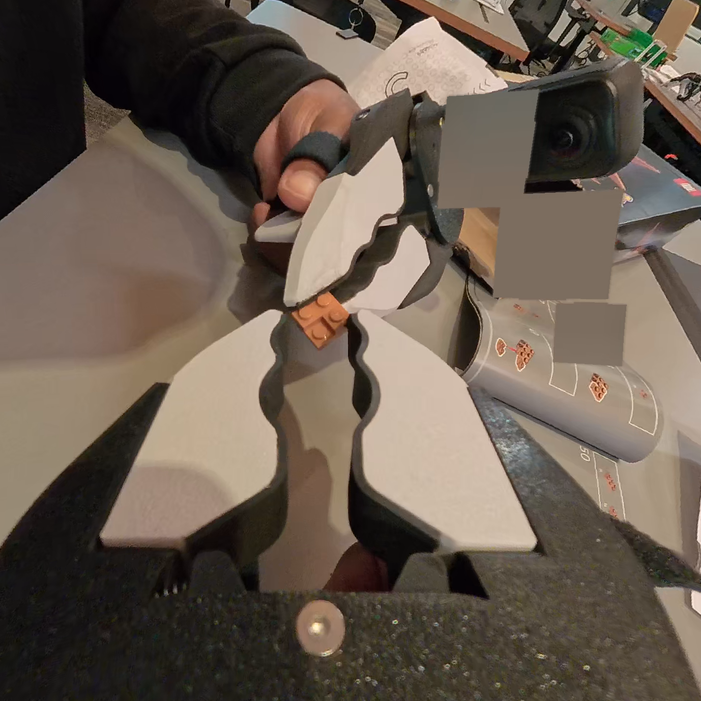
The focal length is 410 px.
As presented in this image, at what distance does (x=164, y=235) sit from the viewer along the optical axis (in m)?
0.258

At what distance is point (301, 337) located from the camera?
9.93 inches

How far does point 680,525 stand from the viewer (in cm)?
28.2

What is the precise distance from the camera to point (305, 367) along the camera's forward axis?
0.242m

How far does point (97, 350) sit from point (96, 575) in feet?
0.563

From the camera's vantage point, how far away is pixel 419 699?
46 mm

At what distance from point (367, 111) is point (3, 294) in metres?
0.199

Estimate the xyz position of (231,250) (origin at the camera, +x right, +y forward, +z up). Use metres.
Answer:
(-0.082, 0.273, 0.069)

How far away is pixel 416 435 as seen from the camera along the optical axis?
0.274ft

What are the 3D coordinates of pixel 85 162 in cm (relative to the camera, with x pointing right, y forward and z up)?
(-18.5, 26.8, 13.2)

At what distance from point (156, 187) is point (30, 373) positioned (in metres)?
0.163

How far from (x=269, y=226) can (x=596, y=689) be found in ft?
0.576

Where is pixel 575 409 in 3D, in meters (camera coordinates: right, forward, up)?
(0.137, 0.266, -0.036)

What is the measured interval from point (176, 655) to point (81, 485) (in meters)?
0.036

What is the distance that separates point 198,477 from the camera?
71mm

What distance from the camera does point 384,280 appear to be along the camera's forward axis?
177 mm

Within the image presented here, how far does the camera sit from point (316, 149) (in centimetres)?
17.5
